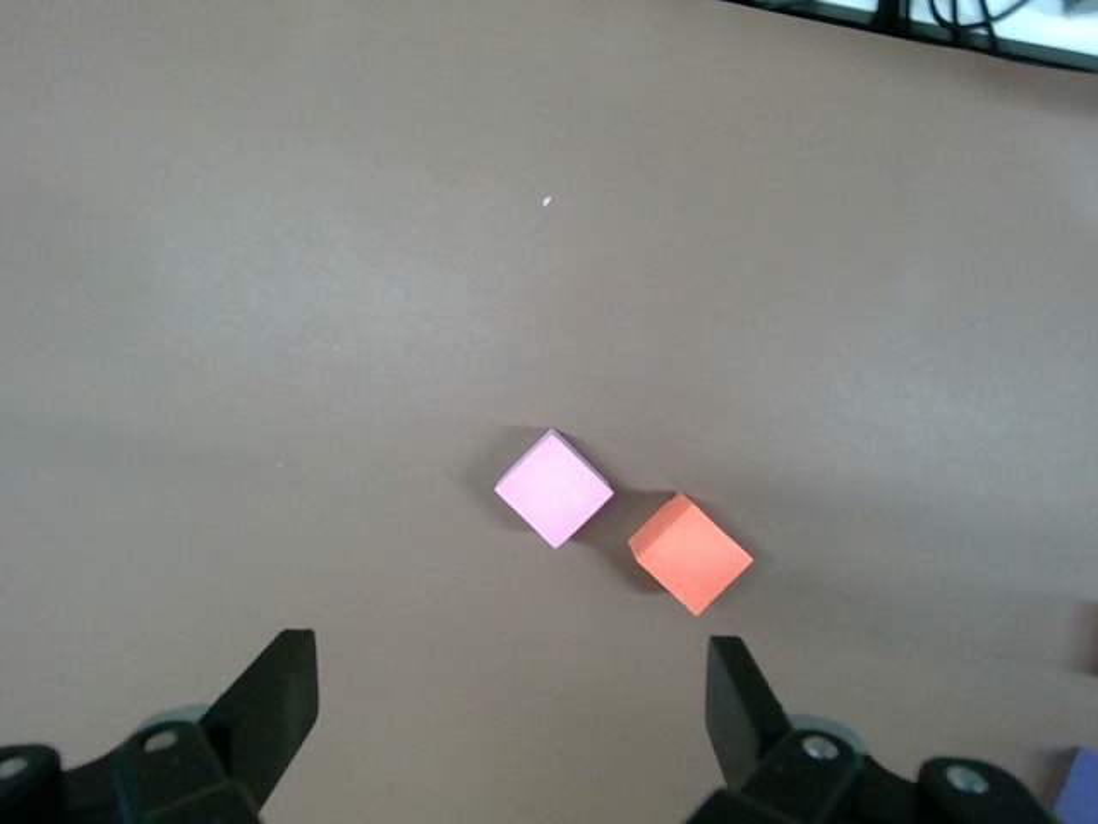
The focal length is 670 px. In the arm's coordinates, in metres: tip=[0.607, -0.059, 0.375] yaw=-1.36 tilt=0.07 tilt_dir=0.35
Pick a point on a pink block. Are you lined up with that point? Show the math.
Pink block: at (551, 488)
Going straight down, the gripper lands at: (546, 499)
Offset right in the image: about 0.004 m
Offset up in the image: about 0.008 m
Image right, in the arm's axes = (cos(yaw), sin(yaw)) = (cos(-1.36), sin(-1.36)) = (0.209, -0.978)
Image up, in the arm's axes = (-sin(yaw), cos(yaw)) = (0.978, 0.209)
Move = offset right * image right + offset up * image up = 0.004 * (0.209, -0.978) + 0.008 * (0.978, 0.209) = (0.009, -0.002) m
New position = tip + move = (0.607, -0.059) + (0.009, -0.002) = (0.616, -0.061) m
Distance to move = sqrt(0.009^2 + (-0.002)^2) = 0.009 m
Lined up (within 0.02 m)? 0.009 < 0.02, so yes
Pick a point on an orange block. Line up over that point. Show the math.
Orange block: at (680, 545)
Going straight down, the gripper lands at: (546, 499)
Offset right in the image: about 0.097 m
Offset up in the image: about -0.035 m
Image right, in the arm's axes = (cos(yaw), sin(yaw)) = (cos(-1.36), sin(-1.36)) = (0.209, -0.978)
Image up, in the arm's axes = (-sin(yaw), cos(yaw)) = (0.978, 0.209)
Move = offset right * image right + offset up * image up = 0.097 * (0.209, -0.978) + (-0.035) * (0.978, 0.209) = (-0.014, -0.102) m
New position = tip + move = (0.607, -0.059) + (-0.014, -0.102) = (0.593, -0.161) m
Distance to move = sqrt((-0.014)^2 + (-0.102)^2) = 0.103 m
Lined up already (within 0.02 m)? 0.103 >= 0.02, so no
